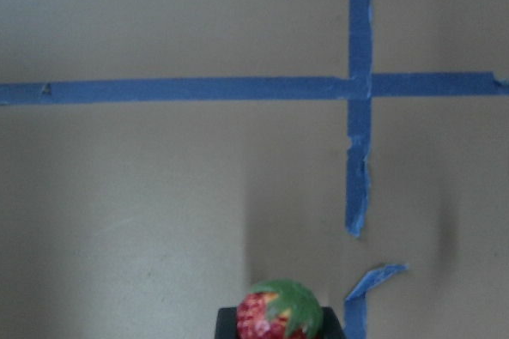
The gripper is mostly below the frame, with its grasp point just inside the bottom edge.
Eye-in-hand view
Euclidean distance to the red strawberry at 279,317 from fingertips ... 0.03 m
